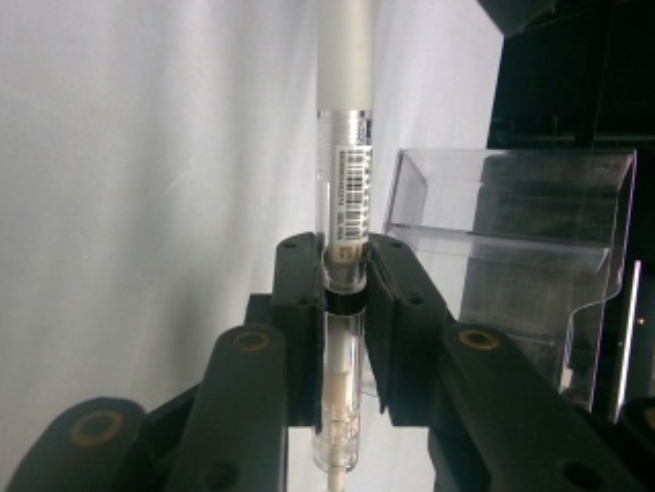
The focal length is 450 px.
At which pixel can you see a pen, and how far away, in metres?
[344,185], 0.084 metres

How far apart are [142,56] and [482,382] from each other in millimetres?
93

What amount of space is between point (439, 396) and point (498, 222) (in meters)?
0.148

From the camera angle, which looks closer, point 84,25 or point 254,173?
point 84,25

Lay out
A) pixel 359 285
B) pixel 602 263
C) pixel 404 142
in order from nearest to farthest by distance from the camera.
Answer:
pixel 359 285 < pixel 602 263 < pixel 404 142

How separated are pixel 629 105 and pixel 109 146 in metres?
1.703

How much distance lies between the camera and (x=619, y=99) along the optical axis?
1.435m

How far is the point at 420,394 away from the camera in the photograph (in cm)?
7.9

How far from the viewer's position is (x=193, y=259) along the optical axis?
0.384 feet

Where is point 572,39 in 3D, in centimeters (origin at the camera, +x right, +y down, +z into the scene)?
(78.1, -66.0, 146.5)

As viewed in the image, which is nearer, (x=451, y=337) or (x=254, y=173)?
(x=451, y=337)

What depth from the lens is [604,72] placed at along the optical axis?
1.439m

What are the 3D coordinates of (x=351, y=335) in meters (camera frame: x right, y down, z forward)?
(0.005, 0.019, 0.093)

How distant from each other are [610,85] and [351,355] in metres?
1.697

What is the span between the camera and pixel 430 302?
7.7 centimetres

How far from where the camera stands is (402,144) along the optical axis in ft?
0.810

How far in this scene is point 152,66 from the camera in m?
0.098

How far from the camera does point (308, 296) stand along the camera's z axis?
0.077 metres
